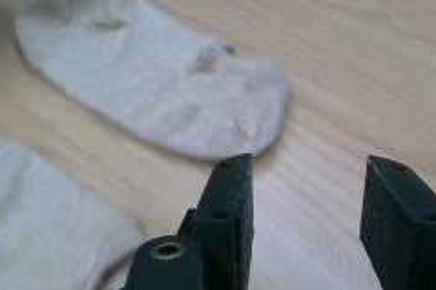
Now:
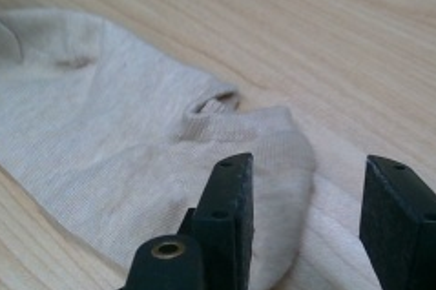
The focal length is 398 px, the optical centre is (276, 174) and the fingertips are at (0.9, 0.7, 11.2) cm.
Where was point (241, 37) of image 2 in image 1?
[236, 19]
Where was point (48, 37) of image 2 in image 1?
[91, 6]
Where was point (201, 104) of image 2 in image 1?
[211, 49]
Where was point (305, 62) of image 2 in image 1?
[282, 37]
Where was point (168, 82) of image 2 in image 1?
[184, 39]
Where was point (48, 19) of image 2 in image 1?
out of view
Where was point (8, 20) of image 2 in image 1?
out of view
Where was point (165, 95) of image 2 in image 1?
[182, 46]
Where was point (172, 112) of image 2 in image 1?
[188, 56]
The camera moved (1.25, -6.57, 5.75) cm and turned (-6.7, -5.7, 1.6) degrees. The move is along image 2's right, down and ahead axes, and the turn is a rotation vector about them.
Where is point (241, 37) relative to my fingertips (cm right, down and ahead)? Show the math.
In image 1: (236, 19)
Lens distortion: small
With the camera's turn undone = (236, 19) rotated by (6.7, 5.7, -1.6) degrees = (269, -36)
Disparity in y = -36 - 37 = -73 px
Pixels from centre = -36 - 174 = -210 px
Depth = (focal length * move down - pixels from centre * move ahead) / disparity = (398 * (-6.57) - (-210) * 5.75) / (-73) = (-2614.86 - (-1207.5)) / (-73) = -1407.36 / (-73) = 19.3 cm
Right of the camera = (x - centre x) * depth / focal length = (241 - 276) * 19.3 / 398 = -1.7 cm
Down from the camera = (y - centre y) * depth / focal length = (37 - 174) * 19.3 / 398 = -6.6 cm
From the fingertips = (right, down, depth) - fingertips = (-1.7, -6.6, 19.3) - (0.9, 0.7, 11.2) = (-2.6, -7.3, 8.1) cm
Between the fingers? no
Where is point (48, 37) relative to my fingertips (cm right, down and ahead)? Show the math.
In image 1: (91, 6)
Lens distortion: small
With the camera's turn undone = (91, 6) rotated by (6.7, 5.7, -1.6) degrees = (123, -38)
Disparity in x = 123 - 48 = 75 px
Pixels from centre = 123 - 276 = -153 px
Depth = (focal length * move right - pixels from centre * move ahead) / disparity = (398 * 1.25 - (-153) * 5.75) / 75 = (497.5 - (-879.75)) / 75 = 1377.25 / 75 = 18.4 cm
Right of the camera ≈ -10.7 cm
Down from the camera ≈ -6.4 cm
From the fingertips = (right, down, depth) - fingertips = (-10.7, -6.4, 18.4) - (0.9, 0.7, 11.2) = (-11.6, -7.1, 7.2) cm
Between the fingers? no
